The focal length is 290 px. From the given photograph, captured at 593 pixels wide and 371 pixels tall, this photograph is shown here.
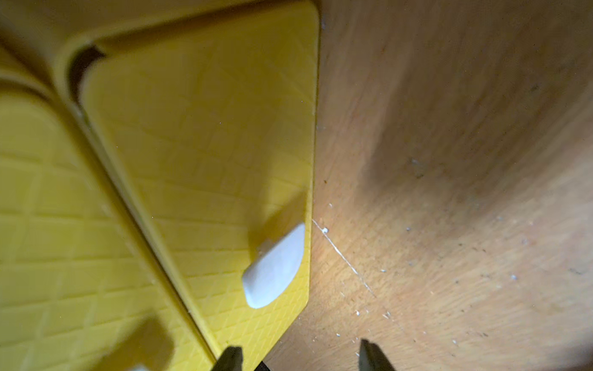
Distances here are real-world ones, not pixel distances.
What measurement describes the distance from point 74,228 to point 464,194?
106mm

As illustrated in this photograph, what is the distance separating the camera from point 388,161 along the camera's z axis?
0.351ft

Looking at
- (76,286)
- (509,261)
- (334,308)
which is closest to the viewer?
(76,286)

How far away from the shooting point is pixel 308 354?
29.1 centimetres

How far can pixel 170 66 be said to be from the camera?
6.1cm

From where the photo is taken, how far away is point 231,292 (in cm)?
11.5

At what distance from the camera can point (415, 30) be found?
0.264 ft

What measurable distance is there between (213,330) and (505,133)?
0.119 m

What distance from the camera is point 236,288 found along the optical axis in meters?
0.117

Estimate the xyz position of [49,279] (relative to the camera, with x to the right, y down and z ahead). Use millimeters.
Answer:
(-52, 18, 58)

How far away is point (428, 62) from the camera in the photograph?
0.082m

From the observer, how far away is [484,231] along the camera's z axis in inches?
3.75

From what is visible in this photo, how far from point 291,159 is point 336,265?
0.080 meters

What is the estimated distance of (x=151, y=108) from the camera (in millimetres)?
60

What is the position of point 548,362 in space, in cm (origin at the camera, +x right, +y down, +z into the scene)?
(9.2, 6.0, 10.2)

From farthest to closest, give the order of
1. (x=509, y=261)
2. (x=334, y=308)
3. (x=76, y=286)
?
1. (x=334, y=308)
2. (x=509, y=261)
3. (x=76, y=286)

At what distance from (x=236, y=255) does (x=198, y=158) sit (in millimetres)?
45

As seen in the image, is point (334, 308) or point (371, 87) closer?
point (371, 87)

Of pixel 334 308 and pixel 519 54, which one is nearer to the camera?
pixel 519 54

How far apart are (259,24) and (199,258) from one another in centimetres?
6.6

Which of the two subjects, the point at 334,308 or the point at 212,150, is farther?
the point at 334,308

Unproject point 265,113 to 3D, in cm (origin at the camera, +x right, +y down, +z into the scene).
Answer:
(-1.0, -2.1, 9.1)
